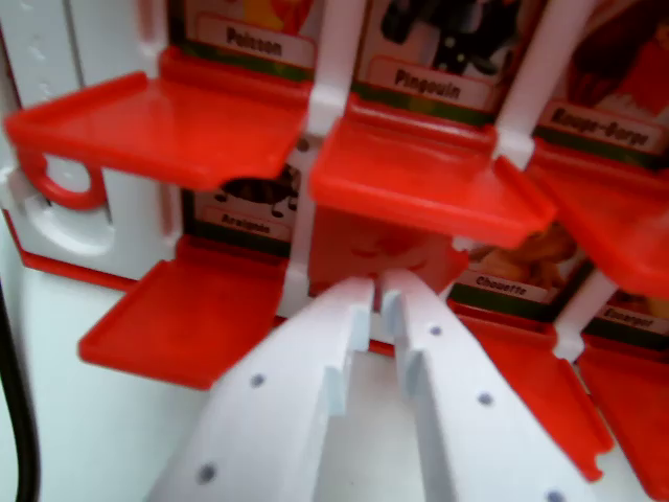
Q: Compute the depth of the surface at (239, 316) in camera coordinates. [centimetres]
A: 7 centimetres.
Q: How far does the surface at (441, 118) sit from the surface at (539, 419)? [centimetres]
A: 6 centimetres.
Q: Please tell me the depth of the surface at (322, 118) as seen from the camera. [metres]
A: 0.06 metres.
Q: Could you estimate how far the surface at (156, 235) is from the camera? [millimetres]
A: 81 millimetres.
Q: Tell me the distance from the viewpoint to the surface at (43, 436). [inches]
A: 4 inches.
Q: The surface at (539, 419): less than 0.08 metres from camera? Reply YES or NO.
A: YES.
